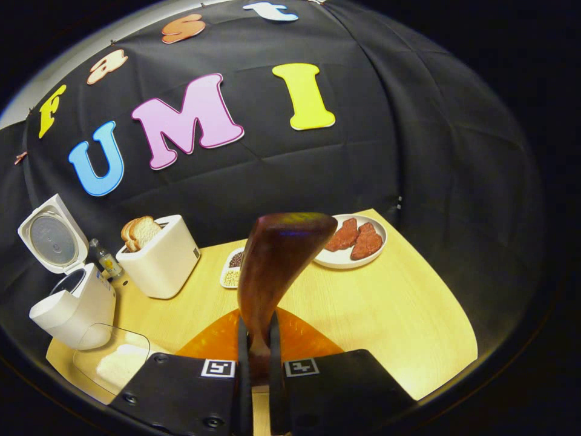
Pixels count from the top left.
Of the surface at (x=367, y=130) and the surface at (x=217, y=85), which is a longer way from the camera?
the surface at (x=367, y=130)

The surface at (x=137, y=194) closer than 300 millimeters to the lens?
no

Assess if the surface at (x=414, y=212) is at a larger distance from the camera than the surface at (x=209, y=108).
yes

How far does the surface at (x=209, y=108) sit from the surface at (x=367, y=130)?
524 millimeters

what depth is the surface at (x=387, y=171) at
636 millimeters

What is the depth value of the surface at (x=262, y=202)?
623 millimeters

